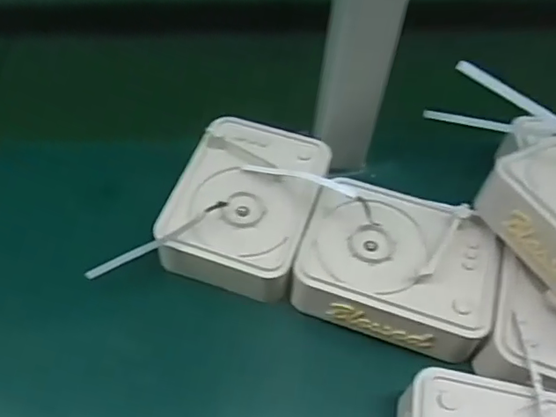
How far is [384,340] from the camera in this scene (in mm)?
377

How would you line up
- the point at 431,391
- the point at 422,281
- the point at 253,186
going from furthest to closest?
1. the point at 253,186
2. the point at 422,281
3. the point at 431,391

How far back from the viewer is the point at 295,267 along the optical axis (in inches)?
14.51

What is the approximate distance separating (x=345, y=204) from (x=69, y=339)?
8.70 inches

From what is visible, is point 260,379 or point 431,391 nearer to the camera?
point 431,391

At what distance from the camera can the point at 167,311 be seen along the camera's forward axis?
0.414 metres

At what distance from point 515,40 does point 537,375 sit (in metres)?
0.450

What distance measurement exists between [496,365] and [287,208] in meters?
0.169

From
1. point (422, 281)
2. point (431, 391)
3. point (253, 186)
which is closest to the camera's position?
point (431, 391)

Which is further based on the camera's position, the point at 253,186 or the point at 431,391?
the point at 253,186

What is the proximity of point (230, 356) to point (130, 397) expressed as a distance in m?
0.076

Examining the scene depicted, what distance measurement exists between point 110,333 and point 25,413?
76 mm

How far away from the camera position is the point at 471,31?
25.86 inches

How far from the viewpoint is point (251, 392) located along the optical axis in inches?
15.35

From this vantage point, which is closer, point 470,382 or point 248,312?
point 470,382

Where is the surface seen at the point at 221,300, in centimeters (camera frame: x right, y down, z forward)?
(-4.3, 6.9, 41.8)

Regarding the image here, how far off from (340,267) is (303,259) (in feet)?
0.081

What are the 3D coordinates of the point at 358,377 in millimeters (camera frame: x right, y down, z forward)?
(53, 113, 374)

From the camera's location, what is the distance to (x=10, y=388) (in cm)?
36.5

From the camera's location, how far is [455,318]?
352 mm

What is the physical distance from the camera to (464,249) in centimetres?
38.2

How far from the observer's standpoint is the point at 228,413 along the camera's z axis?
0.384m

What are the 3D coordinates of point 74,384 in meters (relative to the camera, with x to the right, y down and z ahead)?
(-0.143, 0.123, 0.381)
